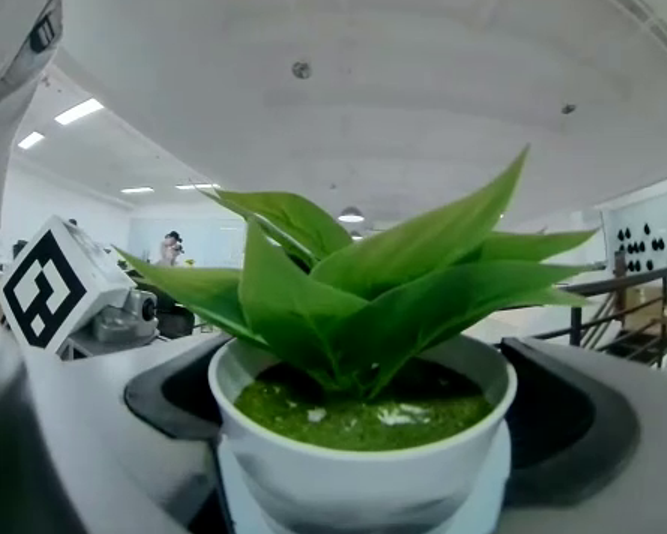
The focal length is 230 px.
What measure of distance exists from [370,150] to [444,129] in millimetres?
1421

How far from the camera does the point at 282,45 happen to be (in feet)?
5.934

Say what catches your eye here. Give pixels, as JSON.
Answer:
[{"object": "potted plant", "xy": [360, 348]}]

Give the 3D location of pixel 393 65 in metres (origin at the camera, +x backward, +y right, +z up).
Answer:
(-1.987, 0.657, 2.396)

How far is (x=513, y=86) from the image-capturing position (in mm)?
1822

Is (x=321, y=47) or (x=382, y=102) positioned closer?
(x=321, y=47)

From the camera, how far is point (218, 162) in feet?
7.992

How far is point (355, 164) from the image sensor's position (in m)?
4.411

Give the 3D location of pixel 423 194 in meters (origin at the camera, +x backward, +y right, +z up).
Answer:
(-5.545, 2.417, 1.937)

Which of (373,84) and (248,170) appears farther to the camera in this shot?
(248,170)

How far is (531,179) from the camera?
3.747m

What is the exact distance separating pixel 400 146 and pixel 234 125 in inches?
111.90

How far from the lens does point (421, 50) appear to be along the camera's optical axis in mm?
1696

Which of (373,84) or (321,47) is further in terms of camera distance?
(373,84)

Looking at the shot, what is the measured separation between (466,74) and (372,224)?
5.195m

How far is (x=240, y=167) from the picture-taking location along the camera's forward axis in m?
2.944

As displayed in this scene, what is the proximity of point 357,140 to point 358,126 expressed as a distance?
369mm

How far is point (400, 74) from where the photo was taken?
210.8cm
